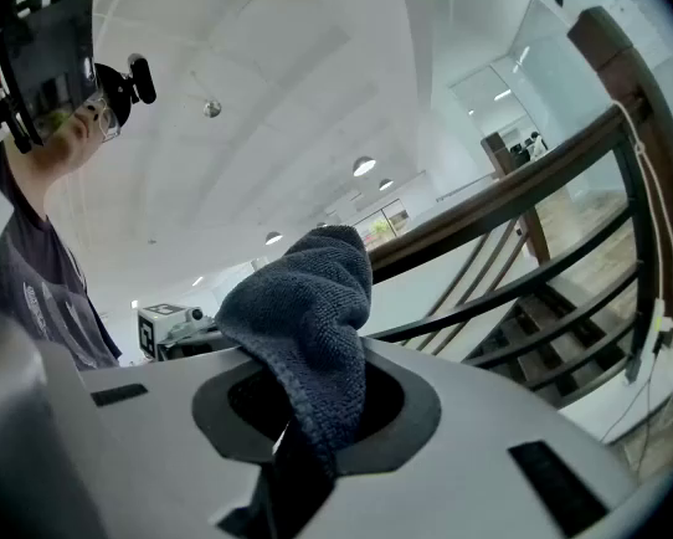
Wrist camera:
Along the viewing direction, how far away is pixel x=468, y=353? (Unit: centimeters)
Roughly 174.2cm.

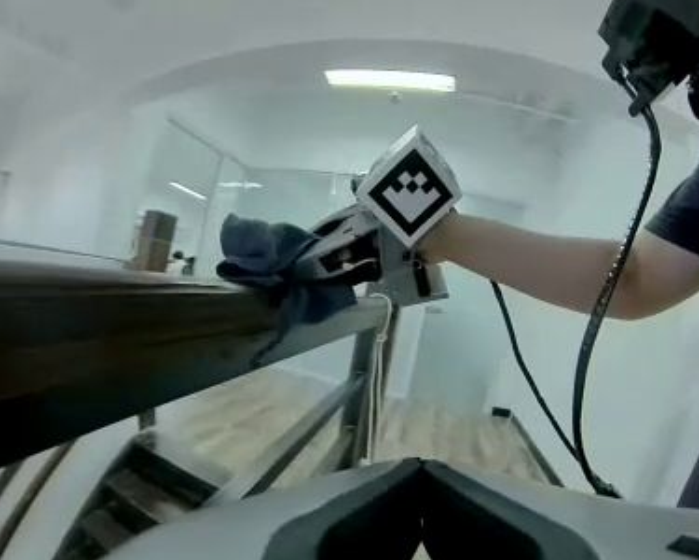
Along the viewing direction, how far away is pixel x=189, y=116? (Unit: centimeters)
Roughly 267.0cm.

